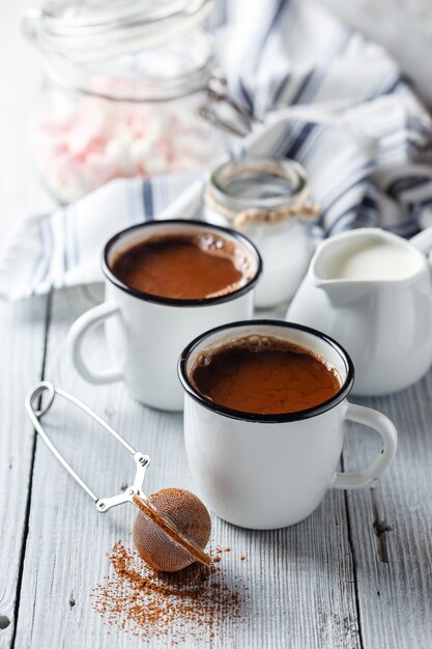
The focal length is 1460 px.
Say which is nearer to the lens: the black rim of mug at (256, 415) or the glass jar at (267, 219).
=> The black rim of mug
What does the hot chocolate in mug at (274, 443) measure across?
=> 0.101 m
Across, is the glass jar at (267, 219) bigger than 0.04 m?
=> Yes
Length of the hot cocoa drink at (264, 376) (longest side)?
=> 0.075 m
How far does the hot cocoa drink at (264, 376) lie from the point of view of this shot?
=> 0.734 m
